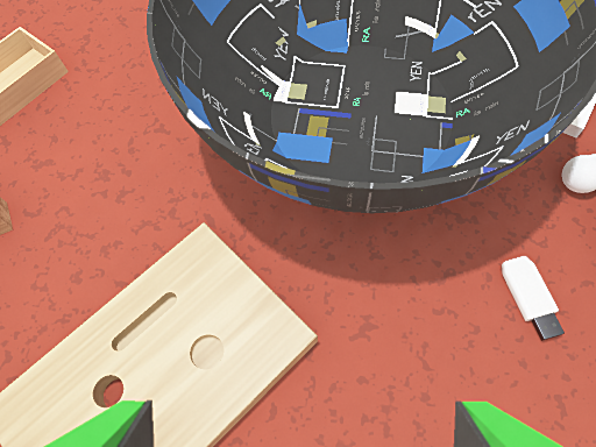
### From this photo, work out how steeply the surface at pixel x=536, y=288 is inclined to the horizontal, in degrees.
0

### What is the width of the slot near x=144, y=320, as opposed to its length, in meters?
0.009

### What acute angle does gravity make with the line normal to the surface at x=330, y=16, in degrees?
50

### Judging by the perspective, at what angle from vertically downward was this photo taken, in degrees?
26

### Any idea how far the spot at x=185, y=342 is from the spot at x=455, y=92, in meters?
0.241

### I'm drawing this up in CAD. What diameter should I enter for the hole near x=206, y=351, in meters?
0.018

